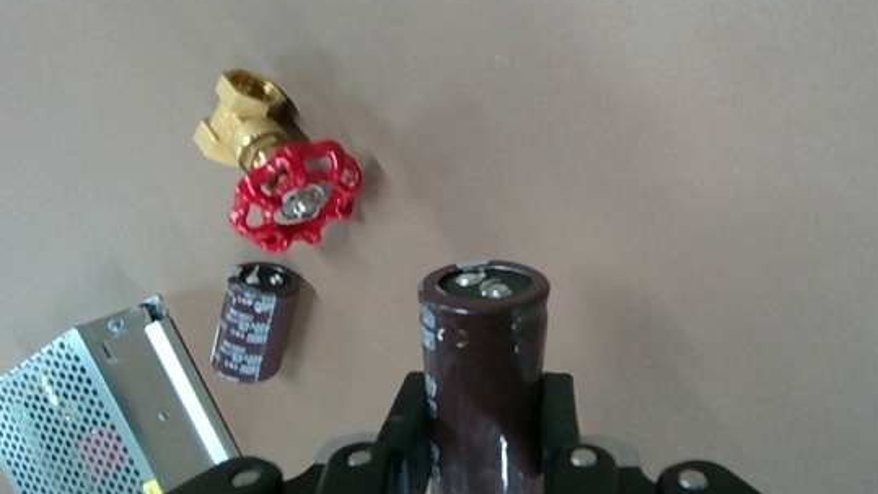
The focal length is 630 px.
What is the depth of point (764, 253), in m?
0.212
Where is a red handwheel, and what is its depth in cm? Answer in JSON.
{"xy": [280, 170], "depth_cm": 22.6}
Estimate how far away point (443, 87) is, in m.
0.244
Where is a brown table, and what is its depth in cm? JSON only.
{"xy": [782, 121], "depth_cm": 20.3}
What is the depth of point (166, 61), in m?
0.293
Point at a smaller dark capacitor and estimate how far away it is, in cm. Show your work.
Position in the image: (256, 321)
Endpoints: (238, 381), (270, 263)
Span in pixels = √((270 - 238)² + (381 - 263)²) = 122 px
Actual span ≈ 5.2 cm
Distance from the camera = focal length · actual span / span in pixels = 630 · 5.2 / 122 = 26.9 cm
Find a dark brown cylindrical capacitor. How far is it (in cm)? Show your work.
Position in the image: (484, 401)
Endpoints: (429, 405), (541, 405)
Span in pixels = 541 - 429 = 112 px
Actual span ≈ 2.6 cm
Distance from the camera = focal length · actual span / span in pixels = 630 · 2.6 / 112 = 14.6 cm
